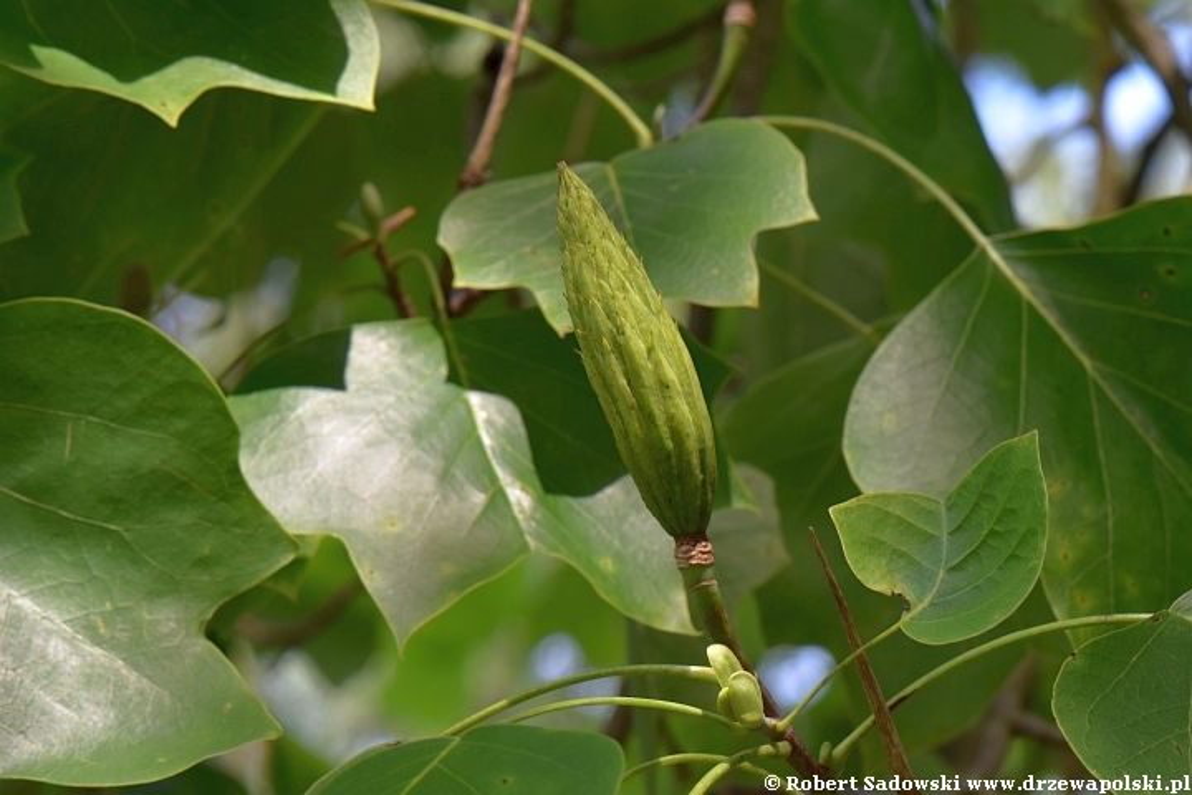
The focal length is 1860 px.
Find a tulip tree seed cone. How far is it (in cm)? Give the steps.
Location: (638, 363)
Edges: (562, 164), (701, 532)
Span in pixels = √((701 − 562)² + (532 − 164)²) = 393 px
Physical span ≈ 6.0 cm
Distance from the camera = focal length × physical span ÷ span in pixels = 1860 × 6.0 ÷ 393 = 28.4 cm
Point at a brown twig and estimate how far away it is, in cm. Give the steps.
Location: (865, 673)
Edges: (808, 527), (911, 779)
Span in pixels = √((911 − 808)² + (779 − 527)²) = 272 px
Physical span ≈ 4.2 cm
Distance from the camera = focal length × physical span ÷ span in pixels = 1860 × 4.2 ÷ 272 = 28.7 cm
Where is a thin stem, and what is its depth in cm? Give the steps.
Location: (975, 653)
Edges: (833, 749), (1151, 613)
Span in pixels = √((1151 − 833)² + (749 − 613)²) = 346 px
Physical span ≈ 5.7 cm
Distance from the camera = focal length × physical span ÷ span in pixels = 1860 × 5.7 ÷ 346 = 30.6 cm
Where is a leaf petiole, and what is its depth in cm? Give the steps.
Location: (585, 678)
Edges: (446, 731), (707, 668)
Span in pixels = √((707 − 446)² + (731 − 668)²) = 268 px
Physical span ≈ 4.3 cm
Distance from the camera = focal length × physical span ÷ span in pixels = 1860 × 4.3 ÷ 268 = 29.8 cm
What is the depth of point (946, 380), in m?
0.377
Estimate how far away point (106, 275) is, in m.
0.425
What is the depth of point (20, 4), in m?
0.350
